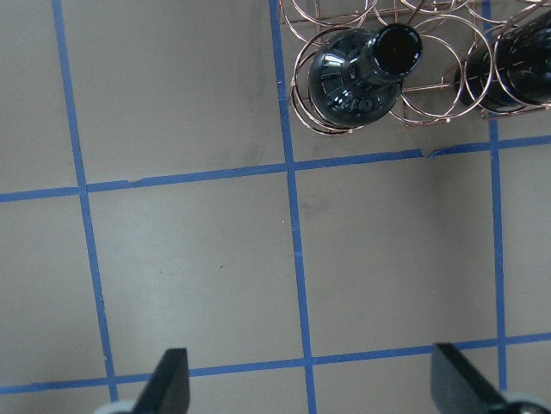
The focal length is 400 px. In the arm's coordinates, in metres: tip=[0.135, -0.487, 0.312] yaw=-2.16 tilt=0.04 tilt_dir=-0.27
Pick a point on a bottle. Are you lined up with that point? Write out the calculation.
Bottle: at (360, 69)
Spot straight below the gripper: (291, 241)
Offset right in the picture ≈ 0.040 m
Offset up in the picture ≈ 0.138 m
Picture right, in the arm's axes = (cos(yaw), sin(yaw)) = (cos(-2.16), sin(-2.16)) = (-0.556, -0.831)
Picture up, in the arm's axes = (-sin(yaw), cos(yaw)) = (0.831, -0.556)
Move = offset right × picture right + offset up × picture up = 0.040 × (-0.556, -0.831) + 0.138 × (0.831, -0.556) = (0.092, -0.110) m
Goal = tip + move = (0.135, -0.487) + (0.092, -0.110) = (0.227, -0.597) m
Length of the move = √(0.092² + (-0.110)²) = 0.143 m
Lined up (within 0.02 m)? 0.143 ≥ 0.02, so no
